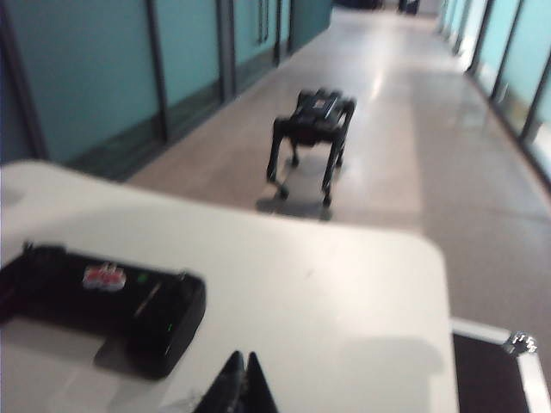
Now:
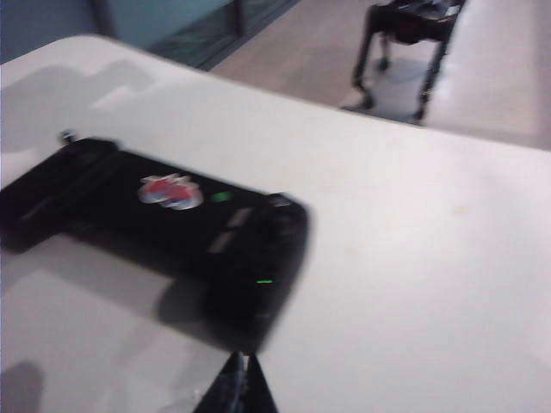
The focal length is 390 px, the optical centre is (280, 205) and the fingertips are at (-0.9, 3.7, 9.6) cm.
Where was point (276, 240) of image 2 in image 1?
[180, 302]
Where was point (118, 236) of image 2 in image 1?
[67, 312]
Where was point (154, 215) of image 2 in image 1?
[93, 296]
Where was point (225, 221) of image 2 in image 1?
[146, 295]
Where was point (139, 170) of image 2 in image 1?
[82, 267]
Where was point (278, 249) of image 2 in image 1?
[180, 307]
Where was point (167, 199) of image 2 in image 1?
[103, 285]
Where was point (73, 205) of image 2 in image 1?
[32, 294]
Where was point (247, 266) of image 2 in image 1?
[157, 320]
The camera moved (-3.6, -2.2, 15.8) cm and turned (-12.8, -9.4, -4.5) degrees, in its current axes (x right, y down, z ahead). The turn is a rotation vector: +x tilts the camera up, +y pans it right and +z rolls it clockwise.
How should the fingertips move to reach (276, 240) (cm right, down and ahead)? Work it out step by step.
Same point in image 1: (180, 302)
Lens distortion: small
Corrected for the turn = (180, 302) rotated by (12.8, 9.4, 4.5) degrees = (244, 206)
Disparity in y = 206 - 240 = -34 px
Pixels from centre = 206 - 205 = 1 px
Depth = (focal length * move down - pixels from centre * move ahead) / disparity = (390 * (-2.2) - 1 * 15.8) / (-34) = (-858 - 15.8) / (-34) = -873.8 / (-34) = 25.7 cm
Right of the camera = (x - centre x) * depth / focal length = (276 - 280) * 25.7 / 390 = -0.3 cm
Down from the camera = (y - centre y) * depth / focal length = (240 - 205) * 25.7 / 390 = 2.3 cm
Offset = (right, down, depth) - fingertips = (-0.3, 2.3, 25.7) - (-0.9, 3.7, 9.6) = (0.6, -1.4, 16.1) cm
Would closing now pinch that exact spot? no
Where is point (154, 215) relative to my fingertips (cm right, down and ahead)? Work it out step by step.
Same point in image 1: (93, 296)
Lens distortion: small, but the parallax is too slight for a reliable depth
Depth: about 27.8 cm
Right of the camera = (x - centre x) * depth / focal length = (154 - 280) * 27.8 / 390 = -9.0 cm
Down from the camera = (y - centre y) * depth / focal length = (215 - 205) * 27.8 / 390 = 0.7 cm
Offset = (right, down, depth) - fingertips = (-9.0, 0.7, 27.8) - (-0.9, 3.7, 9.6) = (-8.1, -3.0, 18.2) cm
Would closing now pinch that exact spot? no
